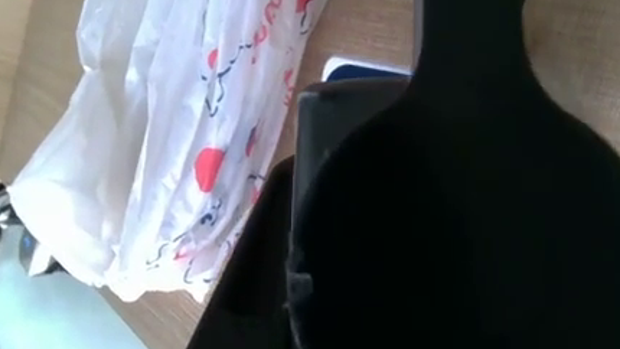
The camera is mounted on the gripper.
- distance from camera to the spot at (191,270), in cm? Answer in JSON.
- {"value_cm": 29.0}
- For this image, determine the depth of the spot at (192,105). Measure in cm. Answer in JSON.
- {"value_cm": 24.4}
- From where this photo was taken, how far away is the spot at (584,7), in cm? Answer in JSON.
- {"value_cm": 19.3}
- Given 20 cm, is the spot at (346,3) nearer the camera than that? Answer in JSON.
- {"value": false}
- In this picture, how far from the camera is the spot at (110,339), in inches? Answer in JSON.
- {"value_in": 71.4}
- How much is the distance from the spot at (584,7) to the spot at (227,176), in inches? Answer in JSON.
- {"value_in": 7.4}
